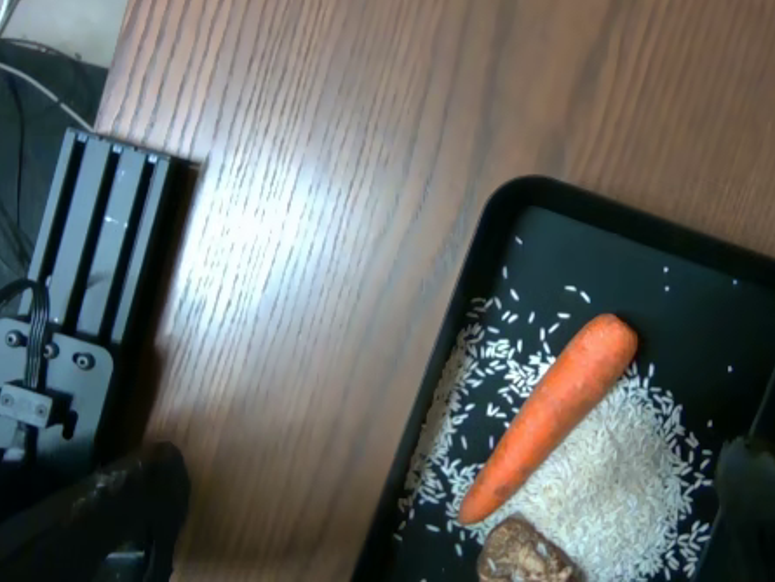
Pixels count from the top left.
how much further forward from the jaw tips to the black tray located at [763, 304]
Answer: approx. 18.9 centimetres
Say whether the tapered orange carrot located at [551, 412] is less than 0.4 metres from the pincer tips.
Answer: yes
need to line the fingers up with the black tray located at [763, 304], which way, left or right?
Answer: right
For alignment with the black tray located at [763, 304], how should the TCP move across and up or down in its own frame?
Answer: right 16.5 centimetres, down 7.5 centimetres
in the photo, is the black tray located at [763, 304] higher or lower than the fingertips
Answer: higher
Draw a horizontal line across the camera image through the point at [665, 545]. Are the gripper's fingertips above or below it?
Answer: above
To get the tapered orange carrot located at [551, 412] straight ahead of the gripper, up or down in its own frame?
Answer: down
